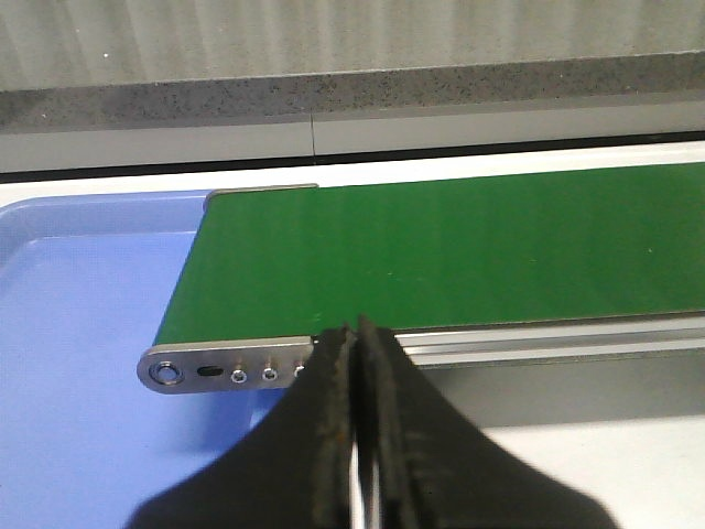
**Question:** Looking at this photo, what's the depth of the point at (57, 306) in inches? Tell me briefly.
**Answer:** 14.6 inches or so.

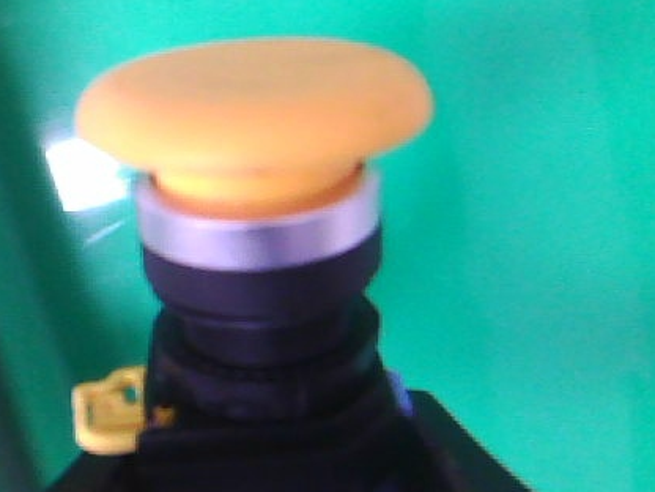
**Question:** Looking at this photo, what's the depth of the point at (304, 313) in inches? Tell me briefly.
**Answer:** 3.5 inches or so.

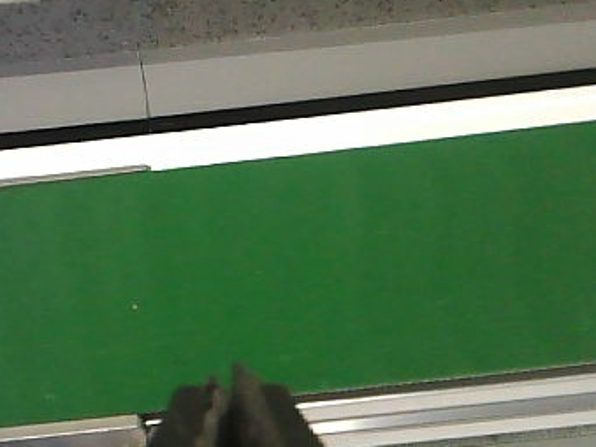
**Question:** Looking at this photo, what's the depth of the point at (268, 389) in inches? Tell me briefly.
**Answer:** 4.4 inches or so.

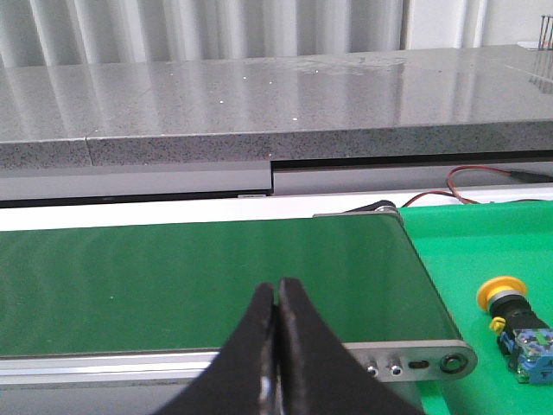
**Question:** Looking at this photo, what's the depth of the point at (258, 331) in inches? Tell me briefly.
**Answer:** 3.4 inches or so.

